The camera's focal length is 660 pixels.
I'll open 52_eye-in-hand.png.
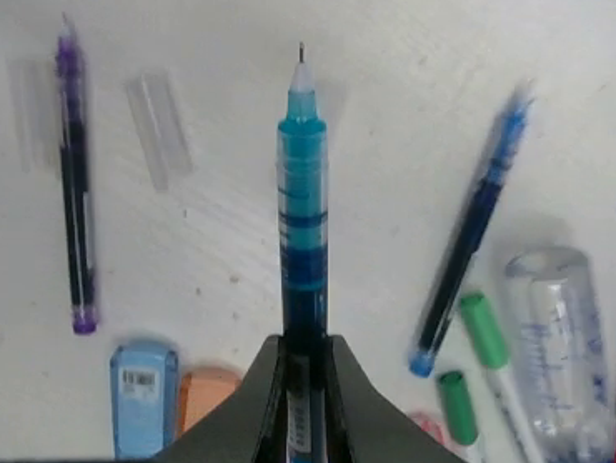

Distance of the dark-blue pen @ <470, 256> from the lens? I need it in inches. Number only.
10
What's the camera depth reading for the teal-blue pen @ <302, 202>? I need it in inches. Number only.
5
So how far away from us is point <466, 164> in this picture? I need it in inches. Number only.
10
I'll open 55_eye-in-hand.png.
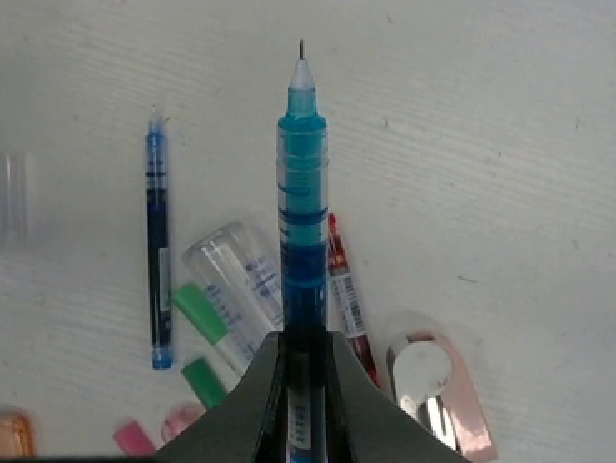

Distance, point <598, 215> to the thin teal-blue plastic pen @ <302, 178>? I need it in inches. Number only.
9
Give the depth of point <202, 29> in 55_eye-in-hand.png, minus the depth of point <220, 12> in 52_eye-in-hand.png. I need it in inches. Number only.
3
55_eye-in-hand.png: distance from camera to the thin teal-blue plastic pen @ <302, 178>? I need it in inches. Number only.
5
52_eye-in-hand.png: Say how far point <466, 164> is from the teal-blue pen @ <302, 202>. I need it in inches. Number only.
6
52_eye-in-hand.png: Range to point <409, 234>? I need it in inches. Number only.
10
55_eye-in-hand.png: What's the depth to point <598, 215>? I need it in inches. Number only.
12
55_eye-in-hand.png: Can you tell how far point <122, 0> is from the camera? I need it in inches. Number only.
12
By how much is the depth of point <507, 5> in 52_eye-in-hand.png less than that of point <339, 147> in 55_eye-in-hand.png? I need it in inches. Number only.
3
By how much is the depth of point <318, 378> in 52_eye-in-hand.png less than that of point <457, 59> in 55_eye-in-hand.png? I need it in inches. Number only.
6
